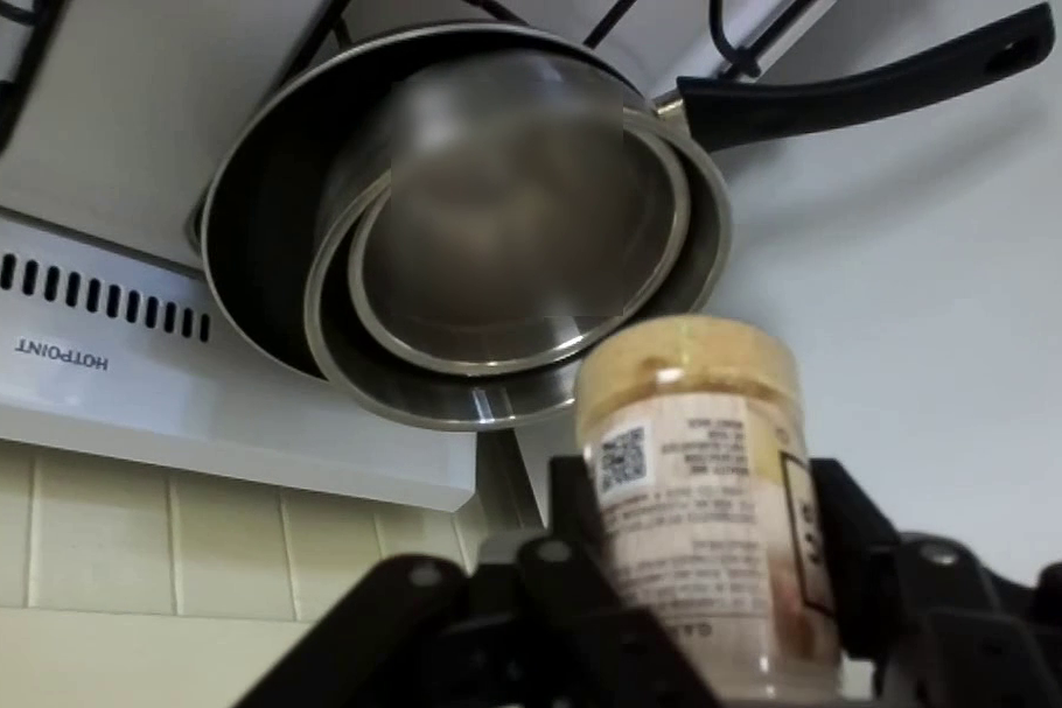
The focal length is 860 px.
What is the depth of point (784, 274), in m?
0.61
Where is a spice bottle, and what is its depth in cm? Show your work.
Position in the image: (689, 388)
Edges: (605, 530), (814, 497)
Apparent size = √((814 - 605)² + (530 - 497)²) = 212 px
True size ≈ 3.6 cm
Depth = focal length · true size / apparent size = 860 · 3.6 / 212 = 14.6 cm
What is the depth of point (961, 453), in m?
0.51
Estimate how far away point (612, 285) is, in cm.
48.4
